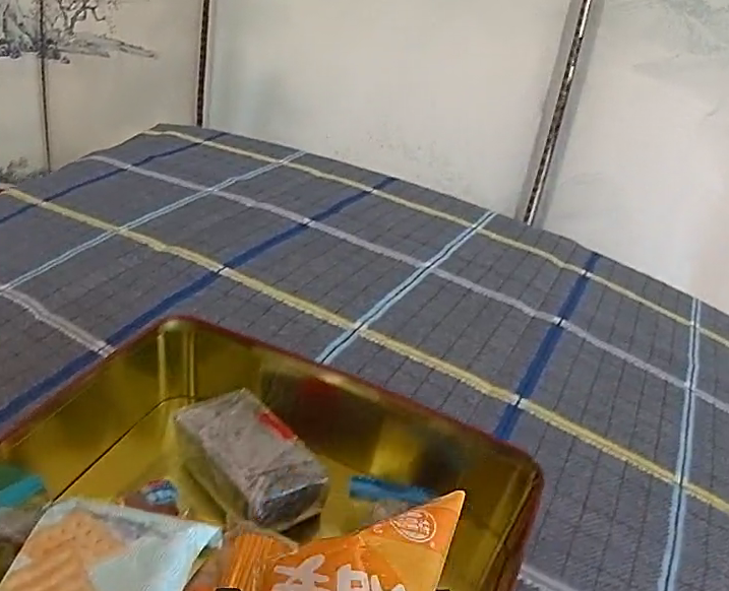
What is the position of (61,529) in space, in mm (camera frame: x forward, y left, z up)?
(171, 96, -70)

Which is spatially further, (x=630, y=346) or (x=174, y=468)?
(x=630, y=346)

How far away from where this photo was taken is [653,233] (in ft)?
2.209

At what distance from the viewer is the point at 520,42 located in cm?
66.4

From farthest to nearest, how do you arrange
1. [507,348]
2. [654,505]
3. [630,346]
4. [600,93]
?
[600,93] → [630,346] → [507,348] → [654,505]

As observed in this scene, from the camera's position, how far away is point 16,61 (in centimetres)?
111.5

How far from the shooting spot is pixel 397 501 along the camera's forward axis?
233mm

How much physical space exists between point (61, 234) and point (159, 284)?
0.388ft

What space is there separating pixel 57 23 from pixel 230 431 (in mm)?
1119

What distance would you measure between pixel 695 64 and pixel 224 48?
0.609 meters

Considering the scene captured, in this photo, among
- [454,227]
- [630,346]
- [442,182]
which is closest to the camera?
[630,346]

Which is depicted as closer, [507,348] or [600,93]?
[507,348]

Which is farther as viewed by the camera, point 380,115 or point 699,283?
point 380,115

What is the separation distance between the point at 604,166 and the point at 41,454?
64.7 centimetres

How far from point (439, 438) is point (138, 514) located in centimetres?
12.0

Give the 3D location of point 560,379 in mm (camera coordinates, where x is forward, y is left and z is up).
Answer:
(368, -120, -47)

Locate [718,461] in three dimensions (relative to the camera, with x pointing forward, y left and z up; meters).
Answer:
(0.328, -0.217, -0.089)

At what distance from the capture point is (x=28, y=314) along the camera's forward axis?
1.129 ft

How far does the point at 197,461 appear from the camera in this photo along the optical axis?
24.2 cm

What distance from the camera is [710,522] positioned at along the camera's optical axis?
0.282 metres

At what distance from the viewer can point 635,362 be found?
1.339ft

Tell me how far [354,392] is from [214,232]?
0.843ft

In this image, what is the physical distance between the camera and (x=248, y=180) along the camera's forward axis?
1.875ft
